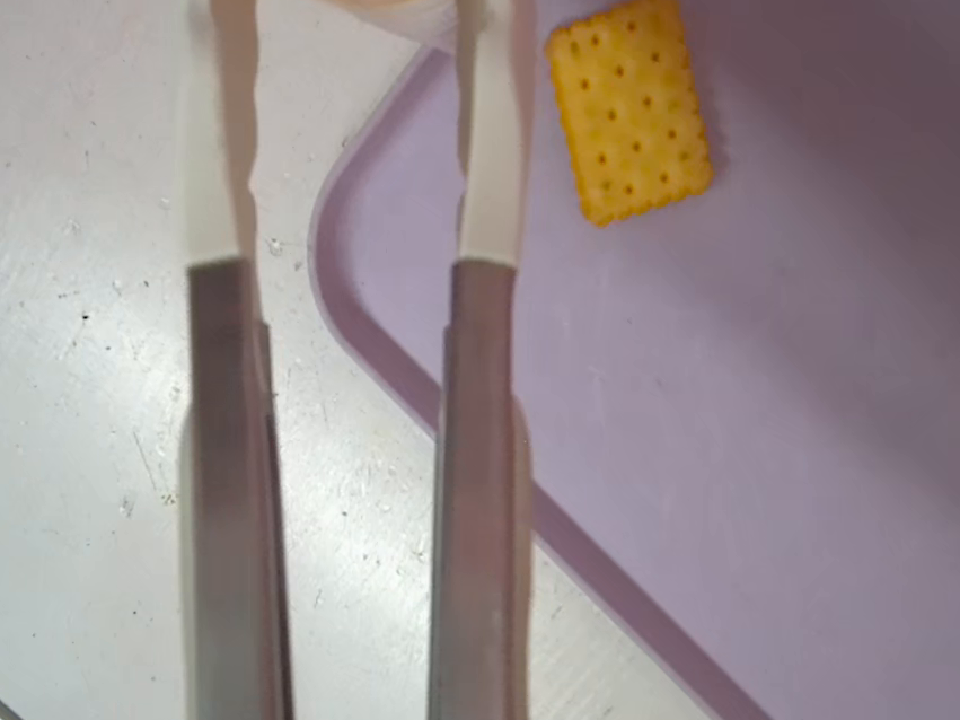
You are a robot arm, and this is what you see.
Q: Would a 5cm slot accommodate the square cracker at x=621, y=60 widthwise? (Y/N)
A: Y
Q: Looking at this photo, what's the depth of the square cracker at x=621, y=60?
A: 19.4cm
